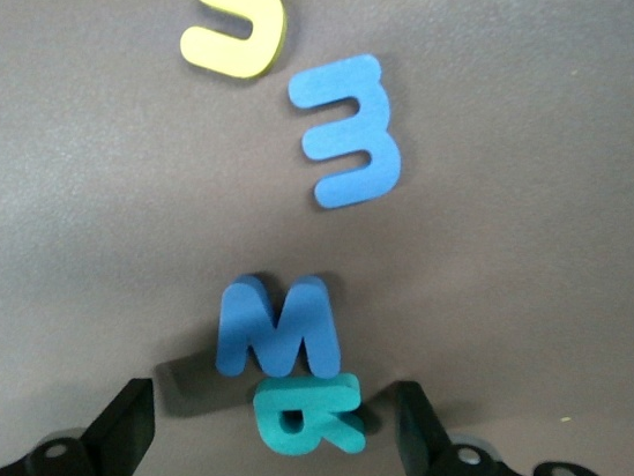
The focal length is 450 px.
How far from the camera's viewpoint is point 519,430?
5.73 inches

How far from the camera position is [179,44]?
120mm

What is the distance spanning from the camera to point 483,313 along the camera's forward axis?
0.136 metres

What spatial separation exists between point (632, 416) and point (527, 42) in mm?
118

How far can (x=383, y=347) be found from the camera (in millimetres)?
141

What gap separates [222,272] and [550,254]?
96mm

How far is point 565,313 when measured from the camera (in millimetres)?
134

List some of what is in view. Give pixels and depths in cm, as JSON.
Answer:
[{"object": "teal letter", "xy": [310, 414], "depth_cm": 14.0}]

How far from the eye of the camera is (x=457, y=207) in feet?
0.417

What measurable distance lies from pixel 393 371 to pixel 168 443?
8.4 centimetres

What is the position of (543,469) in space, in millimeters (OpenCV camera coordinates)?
(52, 53, 103)

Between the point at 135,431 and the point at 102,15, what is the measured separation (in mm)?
121

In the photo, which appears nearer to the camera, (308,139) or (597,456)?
(308,139)

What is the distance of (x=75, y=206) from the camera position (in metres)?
0.135

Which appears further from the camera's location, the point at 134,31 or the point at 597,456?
the point at 597,456

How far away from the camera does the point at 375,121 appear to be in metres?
0.116

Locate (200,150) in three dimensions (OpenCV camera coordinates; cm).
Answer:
(-3.4, -2.5, 12.8)
